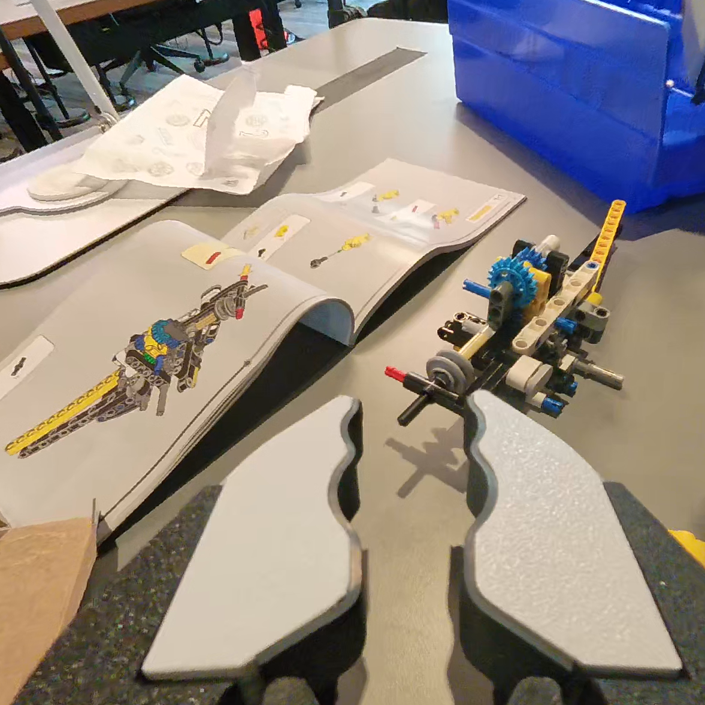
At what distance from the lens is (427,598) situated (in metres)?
0.16

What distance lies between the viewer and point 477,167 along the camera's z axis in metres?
0.41

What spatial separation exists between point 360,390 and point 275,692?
18.6 cm

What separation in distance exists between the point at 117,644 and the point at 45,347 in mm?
240

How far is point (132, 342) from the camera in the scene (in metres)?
0.25

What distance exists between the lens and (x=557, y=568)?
0.221ft

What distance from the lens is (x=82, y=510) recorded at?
0.20 meters

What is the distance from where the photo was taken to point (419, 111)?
0.51 meters

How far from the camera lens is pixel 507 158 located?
16.21 inches

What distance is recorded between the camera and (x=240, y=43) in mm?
2442

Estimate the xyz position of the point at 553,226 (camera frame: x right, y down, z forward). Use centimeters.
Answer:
(13.7, -8.1, 32.8)

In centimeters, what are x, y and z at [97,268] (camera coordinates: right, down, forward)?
(-16.2, -4.9, 35.7)

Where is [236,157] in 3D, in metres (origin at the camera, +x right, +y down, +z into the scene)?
(-0.088, -0.150, 0.443)

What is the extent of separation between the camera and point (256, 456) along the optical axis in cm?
10.2
